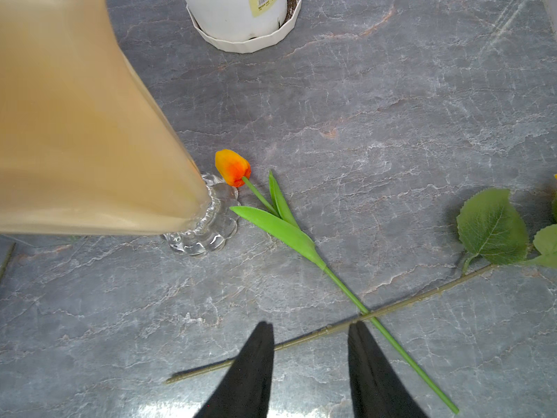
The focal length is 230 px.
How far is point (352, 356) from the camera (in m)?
0.089
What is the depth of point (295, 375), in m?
0.223
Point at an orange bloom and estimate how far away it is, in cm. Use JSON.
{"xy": [233, 167], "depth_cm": 25.3}
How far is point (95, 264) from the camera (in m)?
0.259
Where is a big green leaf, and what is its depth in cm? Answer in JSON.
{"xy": [491, 225], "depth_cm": 24.2}
